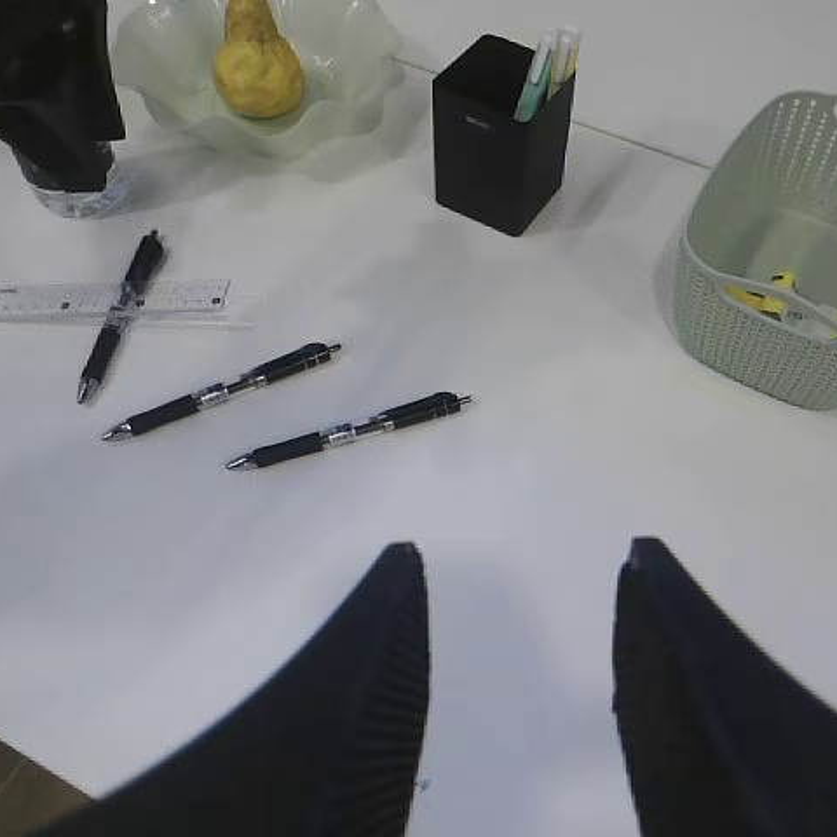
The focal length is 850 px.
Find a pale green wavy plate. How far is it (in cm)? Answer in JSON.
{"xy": [351, 51], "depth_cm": 72.4}
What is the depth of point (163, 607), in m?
0.45
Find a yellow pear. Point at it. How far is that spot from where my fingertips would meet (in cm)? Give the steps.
Where the fingertips would meet: pixel (517, 564), depth ≈ 12.1 cm
Yellow pear: pixel (255, 65), depth ≈ 64.9 cm
Ahead = object depth - fingertip depth = 64.9 - 12.1 = 52.8 cm
Right of the fingertips ≈ -20.2 cm
Down from the fingertips ≈ -26.6 cm
Distance = √(ahead² + right² + down²) = √(52.8² + (-20.2)² + (-26.6)²) = 62.5 cm
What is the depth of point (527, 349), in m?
0.57
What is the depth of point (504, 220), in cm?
62.2
